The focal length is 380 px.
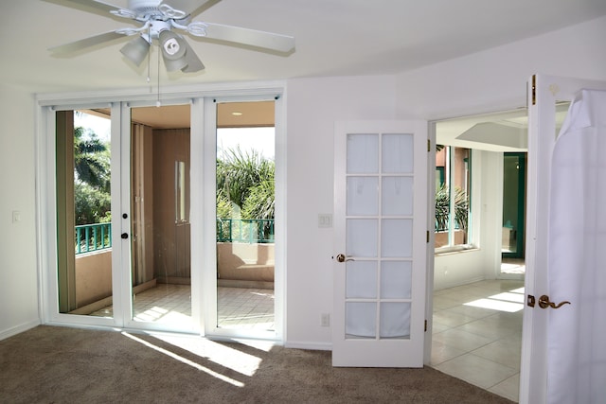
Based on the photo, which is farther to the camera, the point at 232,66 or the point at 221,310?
the point at 221,310

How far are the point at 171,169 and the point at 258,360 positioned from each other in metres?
2.04

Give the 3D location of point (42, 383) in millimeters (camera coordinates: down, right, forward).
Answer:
(1381, -1981, 2867)

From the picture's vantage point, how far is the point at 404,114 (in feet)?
10.8

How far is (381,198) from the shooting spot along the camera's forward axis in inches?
122

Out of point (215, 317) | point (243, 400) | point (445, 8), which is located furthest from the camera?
point (215, 317)

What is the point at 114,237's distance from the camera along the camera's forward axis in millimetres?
3936

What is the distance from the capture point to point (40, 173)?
4055 mm

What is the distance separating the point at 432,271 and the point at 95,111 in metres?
3.75

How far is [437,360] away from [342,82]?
8.52 feet

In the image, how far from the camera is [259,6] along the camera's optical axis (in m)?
2.09

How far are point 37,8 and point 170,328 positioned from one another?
2.95 meters

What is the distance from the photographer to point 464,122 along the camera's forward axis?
478 centimetres

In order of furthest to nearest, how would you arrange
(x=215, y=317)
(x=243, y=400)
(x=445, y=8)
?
(x=215, y=317), (x=243, y=400), (x=445, y=8)

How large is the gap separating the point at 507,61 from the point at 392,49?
2.58 ft

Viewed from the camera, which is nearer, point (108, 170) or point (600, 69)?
point (600, 69)

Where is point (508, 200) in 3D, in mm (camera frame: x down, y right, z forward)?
(-39, 4256, 7801)

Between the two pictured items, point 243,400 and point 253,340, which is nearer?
point 243,400

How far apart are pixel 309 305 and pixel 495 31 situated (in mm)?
2590

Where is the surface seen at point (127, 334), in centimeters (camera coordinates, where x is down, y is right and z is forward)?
(135, -178, 383)

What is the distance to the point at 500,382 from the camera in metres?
2.93

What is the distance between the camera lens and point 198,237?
375cm

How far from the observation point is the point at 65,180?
162 inches
